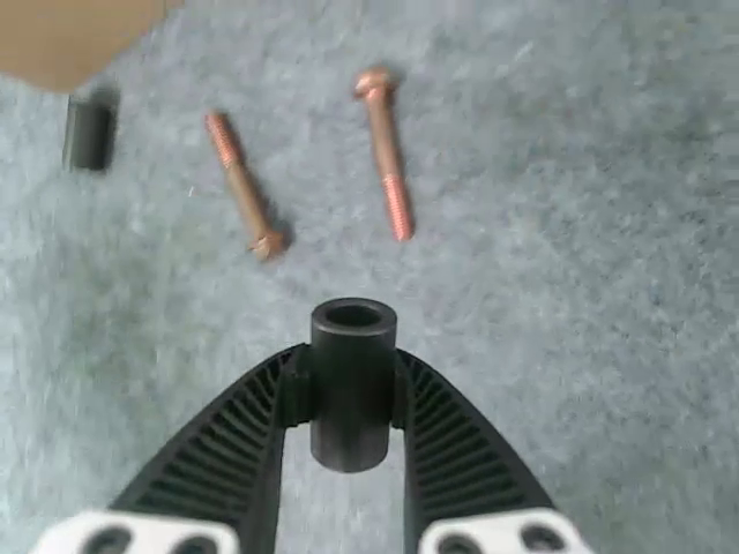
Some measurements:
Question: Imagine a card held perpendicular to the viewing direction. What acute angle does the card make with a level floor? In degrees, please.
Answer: 13 deg

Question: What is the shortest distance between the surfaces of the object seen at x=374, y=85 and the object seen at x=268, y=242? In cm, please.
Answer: 5.1 centimetres

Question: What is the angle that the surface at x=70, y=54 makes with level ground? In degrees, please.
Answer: 90 deg

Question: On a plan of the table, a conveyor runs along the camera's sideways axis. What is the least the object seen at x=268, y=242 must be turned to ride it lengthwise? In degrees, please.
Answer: 62 deg

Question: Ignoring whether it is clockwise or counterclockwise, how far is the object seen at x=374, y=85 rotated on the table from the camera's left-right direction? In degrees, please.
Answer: 83 deg

